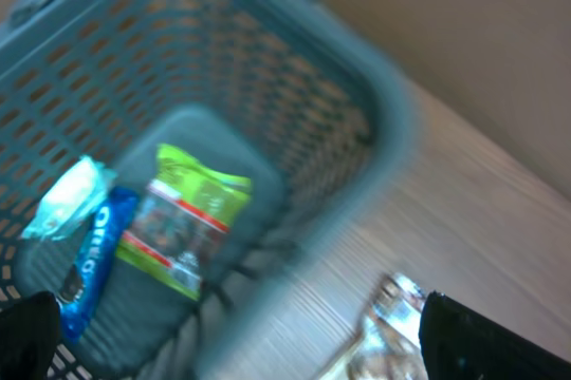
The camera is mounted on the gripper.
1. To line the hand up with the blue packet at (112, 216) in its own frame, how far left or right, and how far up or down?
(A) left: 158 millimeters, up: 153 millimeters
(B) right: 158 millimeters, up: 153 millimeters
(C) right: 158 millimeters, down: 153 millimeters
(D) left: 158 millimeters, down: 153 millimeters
D
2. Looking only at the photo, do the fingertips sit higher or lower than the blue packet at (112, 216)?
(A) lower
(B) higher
A
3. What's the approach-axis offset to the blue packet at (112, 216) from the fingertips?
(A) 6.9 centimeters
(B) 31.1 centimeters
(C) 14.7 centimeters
B
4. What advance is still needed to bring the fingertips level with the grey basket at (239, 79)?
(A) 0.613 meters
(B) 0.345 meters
B
